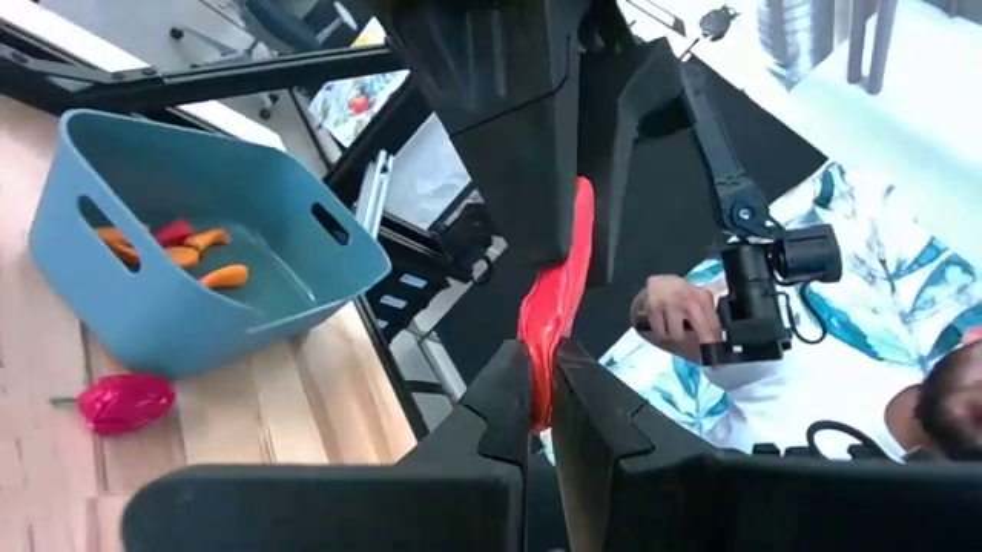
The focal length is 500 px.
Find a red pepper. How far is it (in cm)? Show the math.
Position in the image: (128, 399)
Endpoints: (125, 374), (125, 431)
Span in pixels = 431 - 374 = 57 px
Actual span: about 2.7 cm
Distance = focal length * actual span / span in pixels = 500 * 2.7 / 57 = 23.7 cm
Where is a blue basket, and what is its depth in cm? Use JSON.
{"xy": [141, 174], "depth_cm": 31.4}
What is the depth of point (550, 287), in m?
0.110
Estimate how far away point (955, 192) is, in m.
1.845
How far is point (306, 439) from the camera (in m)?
0.320
